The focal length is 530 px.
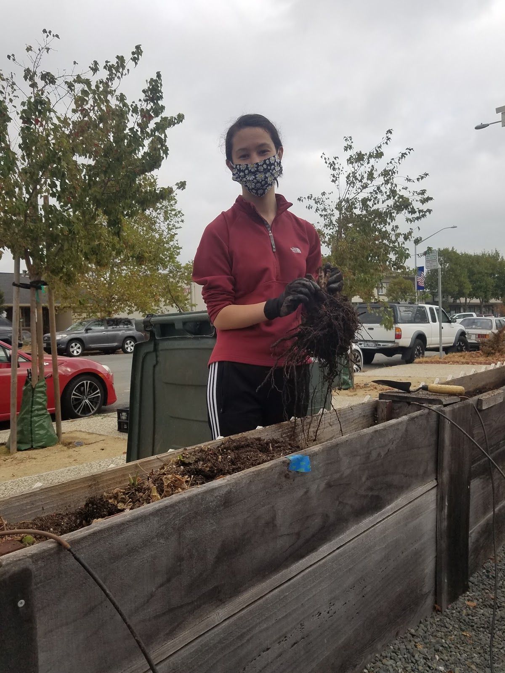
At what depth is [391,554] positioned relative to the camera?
6.54 feet

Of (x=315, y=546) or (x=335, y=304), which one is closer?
(x=315, y=546)

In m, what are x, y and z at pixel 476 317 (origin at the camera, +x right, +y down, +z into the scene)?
(9.79, -0.82, 23.05)

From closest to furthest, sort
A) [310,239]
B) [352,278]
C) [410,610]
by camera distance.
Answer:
[410,610], [310,239], [352,278]

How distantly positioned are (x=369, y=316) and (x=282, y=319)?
13336 millimetres

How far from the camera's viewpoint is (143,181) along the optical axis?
7438 mm

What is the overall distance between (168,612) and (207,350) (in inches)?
122

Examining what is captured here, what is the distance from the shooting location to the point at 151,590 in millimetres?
1146

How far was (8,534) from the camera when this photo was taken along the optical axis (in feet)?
3.59

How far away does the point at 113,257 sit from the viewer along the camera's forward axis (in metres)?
7.34

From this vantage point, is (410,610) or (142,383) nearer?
(410,610)

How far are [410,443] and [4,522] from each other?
1502 millimetres

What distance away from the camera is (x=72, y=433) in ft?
24.2

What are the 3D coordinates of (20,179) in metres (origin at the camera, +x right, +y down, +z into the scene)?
(-2.53, -1.71, 5.75)

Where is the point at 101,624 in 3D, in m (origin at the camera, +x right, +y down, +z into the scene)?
(-0.30, 0.57, 1.04)

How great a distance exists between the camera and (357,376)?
12.2 metres

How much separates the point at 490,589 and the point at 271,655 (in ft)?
5.38

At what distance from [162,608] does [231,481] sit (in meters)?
0.33

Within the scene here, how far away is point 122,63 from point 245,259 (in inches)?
190

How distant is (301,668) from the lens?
1588 mm

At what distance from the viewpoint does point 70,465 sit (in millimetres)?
5734

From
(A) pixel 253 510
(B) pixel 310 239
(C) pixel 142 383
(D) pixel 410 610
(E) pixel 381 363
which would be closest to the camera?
(A) pixel 253 510

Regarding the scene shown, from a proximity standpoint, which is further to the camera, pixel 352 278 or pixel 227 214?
pixel 352 278
